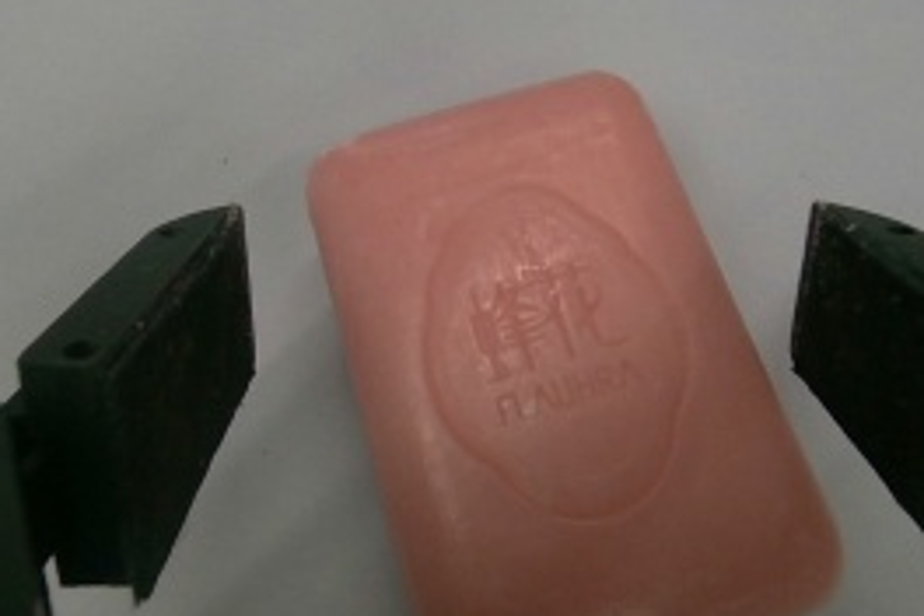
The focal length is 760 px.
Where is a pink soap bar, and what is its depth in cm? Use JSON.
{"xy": [600, 495], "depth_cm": 9.1}
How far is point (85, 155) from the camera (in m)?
0.14
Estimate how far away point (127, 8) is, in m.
0.15
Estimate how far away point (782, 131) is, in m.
0.14
